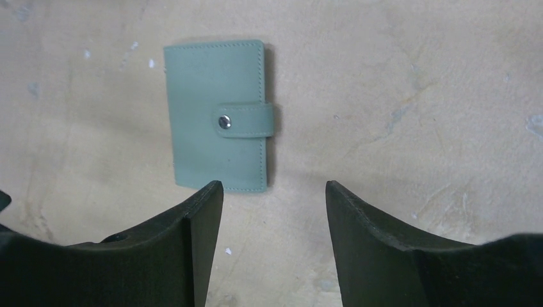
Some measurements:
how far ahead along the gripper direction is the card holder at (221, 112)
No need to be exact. About 6 cm
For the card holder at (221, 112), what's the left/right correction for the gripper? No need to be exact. 4 cm left
